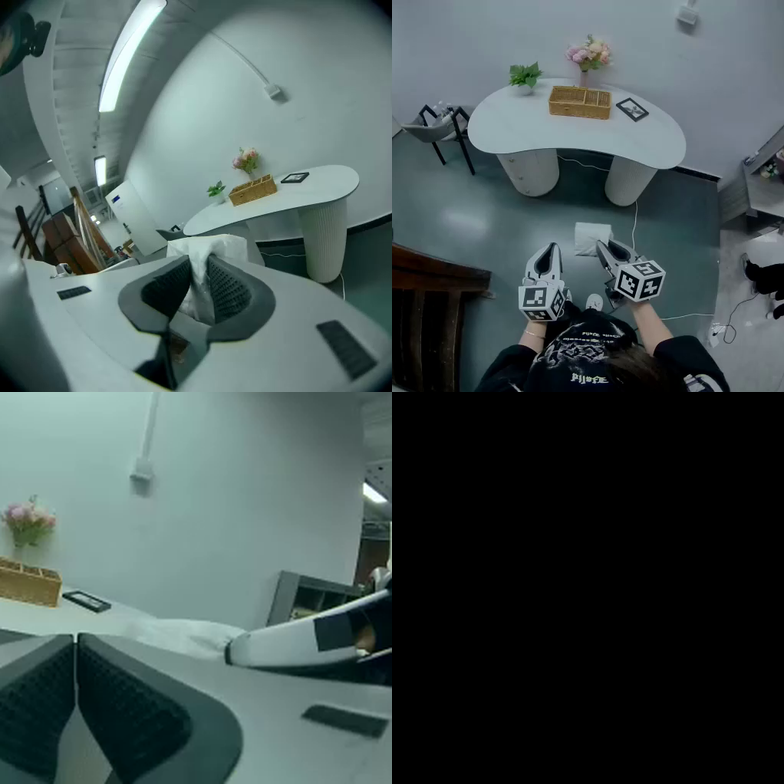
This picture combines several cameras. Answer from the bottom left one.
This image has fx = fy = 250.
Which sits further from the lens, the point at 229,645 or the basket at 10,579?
The basket at 10,579
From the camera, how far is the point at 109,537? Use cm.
113.8 centimetres
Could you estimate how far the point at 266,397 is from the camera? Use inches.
59.2 inches
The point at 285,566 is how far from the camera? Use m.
1.863 metres
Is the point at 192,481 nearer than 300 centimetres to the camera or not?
Yep
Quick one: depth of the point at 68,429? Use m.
0.888 metres
